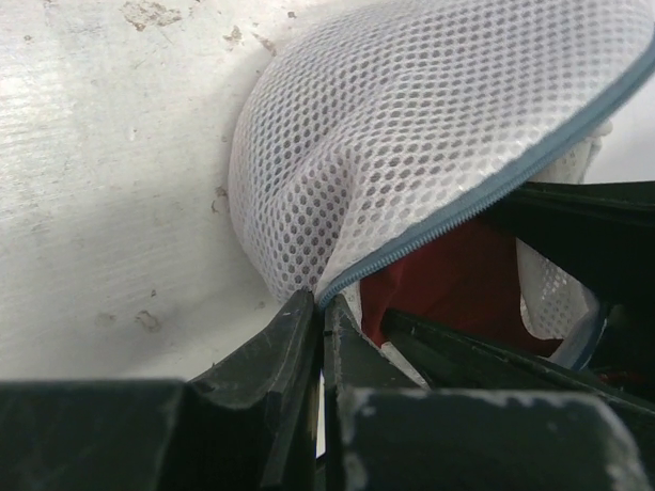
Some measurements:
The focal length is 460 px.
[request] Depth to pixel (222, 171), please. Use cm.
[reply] Maybe 20.6 cm.
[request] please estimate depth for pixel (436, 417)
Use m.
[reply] About 0.032 m from the camera.
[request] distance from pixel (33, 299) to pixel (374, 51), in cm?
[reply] Somewhere around 15.1 cm.
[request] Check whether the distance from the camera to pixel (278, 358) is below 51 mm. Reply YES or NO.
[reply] NO.
